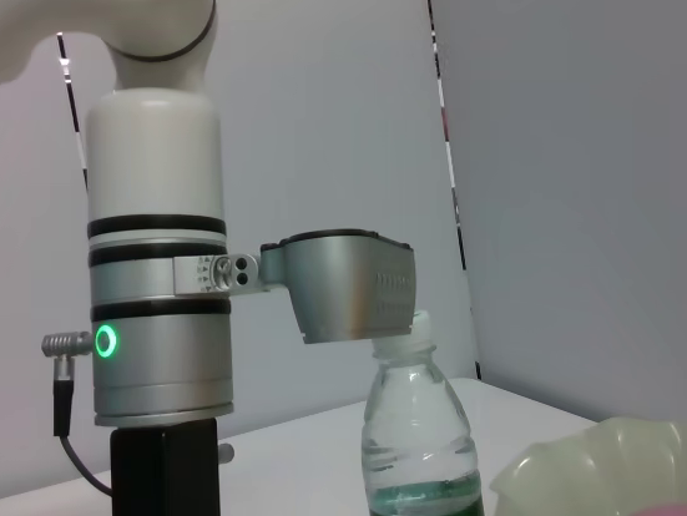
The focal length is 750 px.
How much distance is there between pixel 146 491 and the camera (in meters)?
0.297

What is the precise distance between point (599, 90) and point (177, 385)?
18.68 inches

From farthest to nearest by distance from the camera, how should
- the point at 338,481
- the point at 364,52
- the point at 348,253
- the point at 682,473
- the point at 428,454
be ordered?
1. the point at 364,52
2. the point at 338,481
3. the point at 682,473
4. the point at 428,454
5. the point at 348,253

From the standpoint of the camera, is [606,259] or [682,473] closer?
[682,473]

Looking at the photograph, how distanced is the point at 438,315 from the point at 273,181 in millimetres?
255

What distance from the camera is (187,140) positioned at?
1.024 feet

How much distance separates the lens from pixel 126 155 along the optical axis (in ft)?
0.999

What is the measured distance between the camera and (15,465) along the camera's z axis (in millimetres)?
754

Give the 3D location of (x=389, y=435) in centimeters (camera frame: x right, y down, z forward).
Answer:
(2.3, 8.8, 37.3)

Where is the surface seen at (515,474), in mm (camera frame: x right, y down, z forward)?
(109, 137, 479)

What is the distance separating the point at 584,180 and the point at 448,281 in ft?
0.875

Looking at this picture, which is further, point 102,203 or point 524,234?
point 524,234

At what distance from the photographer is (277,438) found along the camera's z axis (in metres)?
0.784

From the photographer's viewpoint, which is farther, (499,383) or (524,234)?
(499,383)

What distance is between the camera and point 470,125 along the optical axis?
0.832 metres

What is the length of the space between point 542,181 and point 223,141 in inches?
13.07

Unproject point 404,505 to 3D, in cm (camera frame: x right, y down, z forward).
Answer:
(3.0, 12.1, 36.8)

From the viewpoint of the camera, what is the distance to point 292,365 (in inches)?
33.19

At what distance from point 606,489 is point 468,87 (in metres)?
0.472

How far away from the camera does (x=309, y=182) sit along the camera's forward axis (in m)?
0.835

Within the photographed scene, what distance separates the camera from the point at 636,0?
574mm

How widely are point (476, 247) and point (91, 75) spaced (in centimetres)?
44.9

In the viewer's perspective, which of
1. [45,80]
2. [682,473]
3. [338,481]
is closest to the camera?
[682,473]
